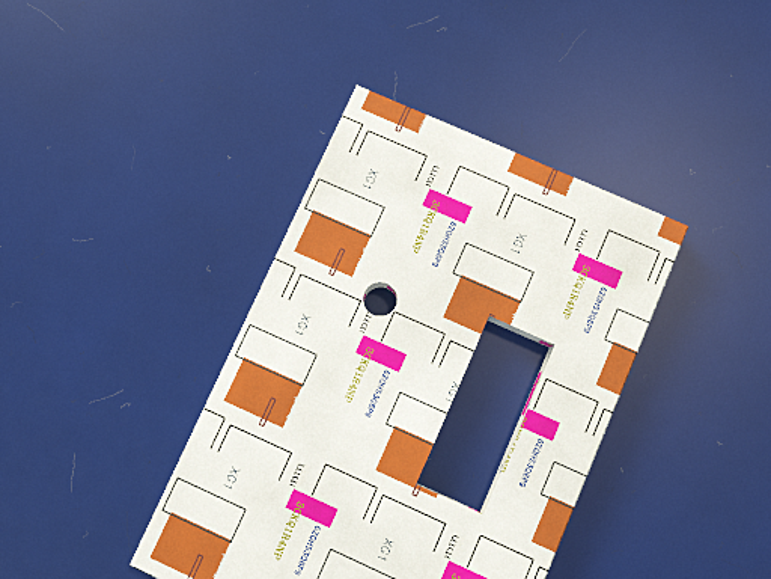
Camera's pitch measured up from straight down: 9 degrees
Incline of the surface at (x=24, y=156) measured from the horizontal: 0 degrees
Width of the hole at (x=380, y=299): 1.2 centimetres
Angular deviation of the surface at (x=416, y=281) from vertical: 90 degrees
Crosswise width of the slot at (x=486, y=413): 2.4 centimetres
